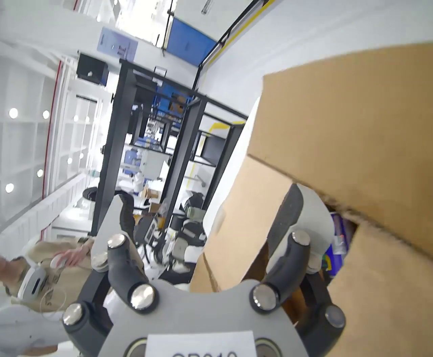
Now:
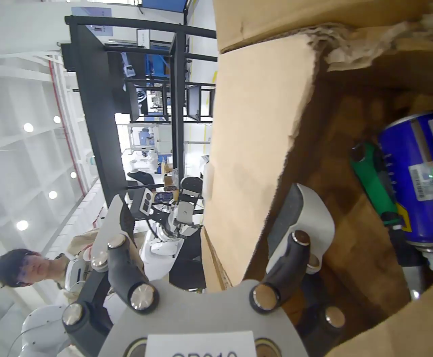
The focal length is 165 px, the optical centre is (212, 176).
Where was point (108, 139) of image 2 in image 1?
[115, 157]
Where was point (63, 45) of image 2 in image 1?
[82, 55]
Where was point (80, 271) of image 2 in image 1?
[38, 281]
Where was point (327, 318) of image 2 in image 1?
on the gripper
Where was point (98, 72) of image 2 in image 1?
[128, 102]
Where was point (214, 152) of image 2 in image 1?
[227, 199]
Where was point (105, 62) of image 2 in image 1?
[134, 95]
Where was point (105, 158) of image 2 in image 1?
[108, 173]
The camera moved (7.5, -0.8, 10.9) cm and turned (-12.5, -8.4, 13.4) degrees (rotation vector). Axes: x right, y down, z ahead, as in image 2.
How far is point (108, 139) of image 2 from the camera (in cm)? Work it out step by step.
Same point in image 1: (115, 157)
Lens distortion: small
Corrected for the turn = (115, 157) rotated by (12.5, 8.4, -13.4) degrees = (137, 142)
Parallax in x = 137 − 108 = 29 px
Pixels from centre = 137 − 212 = -75 px
Depth = (focal length × move right − pixels from centre × move ahead) / parallax = (165 × 7.5 − (-75) × 10.9) / 29 = (1237.5 − (-817.5)) / 29 = 2055 / 29 = 70.9 cm
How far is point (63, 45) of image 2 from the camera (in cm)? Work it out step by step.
Same point in image 1: (82, 55)
Lens distortion: too large to triangulate
Estimated depth ≈ 273.0 cm
